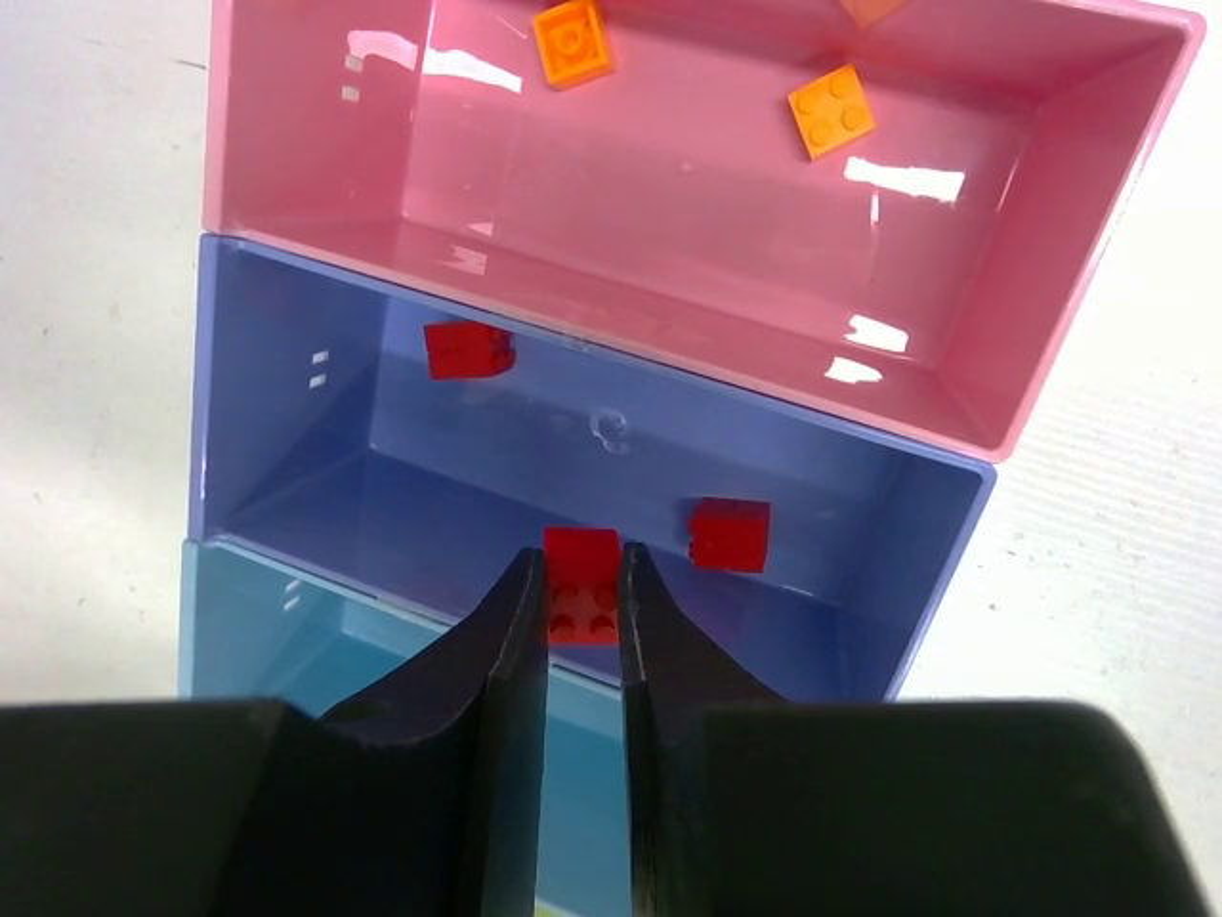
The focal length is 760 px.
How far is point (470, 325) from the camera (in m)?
0.210
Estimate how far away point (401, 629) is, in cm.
26.8
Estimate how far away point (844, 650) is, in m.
0.199
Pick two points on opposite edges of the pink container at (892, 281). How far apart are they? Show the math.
Physical span: about 16.8 cm
Edges: (210, 230), (1108, 230)
Span in the image = 1108 - 210 = 898 px
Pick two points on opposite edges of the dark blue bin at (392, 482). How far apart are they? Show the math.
Physical span: about 16.4 cm
Edges: (197, 387), (932, 609)
Span in the image = sqrt((932 - 197)^2 + (609 - 387)^2) = 768 px
